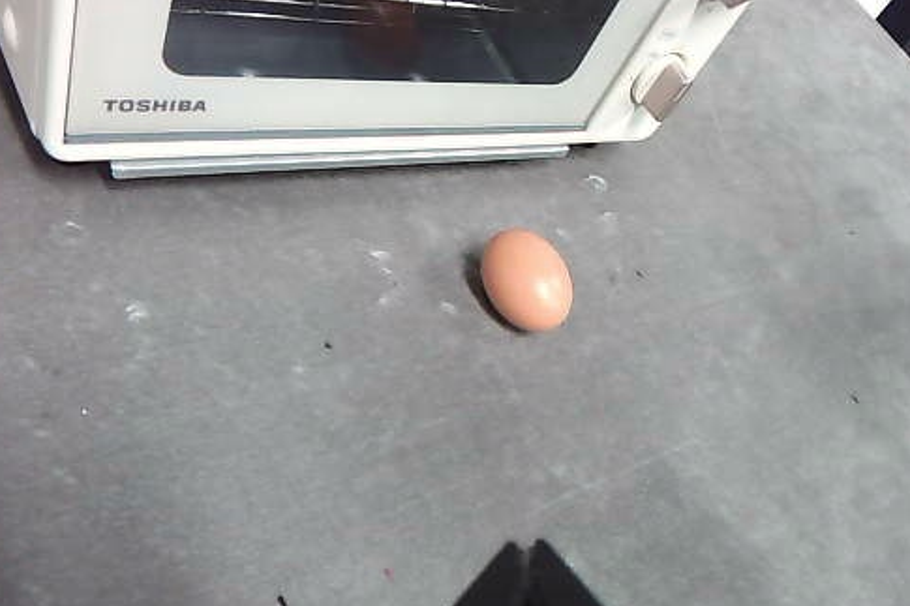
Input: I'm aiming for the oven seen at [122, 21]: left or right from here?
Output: Left
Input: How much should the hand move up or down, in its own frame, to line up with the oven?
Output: Up: 77 millimetres
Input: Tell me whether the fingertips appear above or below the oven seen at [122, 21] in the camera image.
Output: Below
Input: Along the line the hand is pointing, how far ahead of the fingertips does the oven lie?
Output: 231 millimetres
